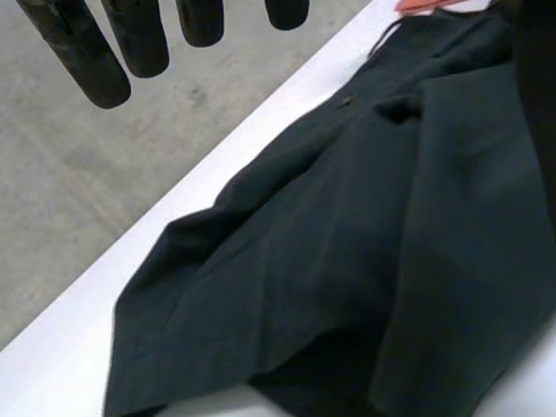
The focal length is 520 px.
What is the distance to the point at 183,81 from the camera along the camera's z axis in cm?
74.7

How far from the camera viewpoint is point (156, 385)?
309 mm

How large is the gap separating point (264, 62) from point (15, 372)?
0.546m

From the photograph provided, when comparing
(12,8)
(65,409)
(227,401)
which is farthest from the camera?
(12,8)

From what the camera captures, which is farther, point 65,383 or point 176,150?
point 176,150

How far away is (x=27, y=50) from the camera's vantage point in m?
0.638

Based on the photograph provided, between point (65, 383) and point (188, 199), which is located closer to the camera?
point (65, 383)

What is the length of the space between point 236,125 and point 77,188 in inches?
9.83

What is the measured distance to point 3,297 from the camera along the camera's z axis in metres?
0.632

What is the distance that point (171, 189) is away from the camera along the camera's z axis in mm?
741

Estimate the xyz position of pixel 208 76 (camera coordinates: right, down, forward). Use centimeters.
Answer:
(-10.0, -19.2, 76.7)

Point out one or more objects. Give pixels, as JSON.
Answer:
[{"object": "garment", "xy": [380, 264]}]

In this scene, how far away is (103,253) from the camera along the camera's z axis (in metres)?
0.691

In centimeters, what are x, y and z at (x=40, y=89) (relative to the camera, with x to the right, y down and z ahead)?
(-28.8, -14.4, 64.7)

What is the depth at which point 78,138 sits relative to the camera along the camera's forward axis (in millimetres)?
673

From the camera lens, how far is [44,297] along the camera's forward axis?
2.148ft

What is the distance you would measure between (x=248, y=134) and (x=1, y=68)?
0.305m

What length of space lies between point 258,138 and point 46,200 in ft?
0.902
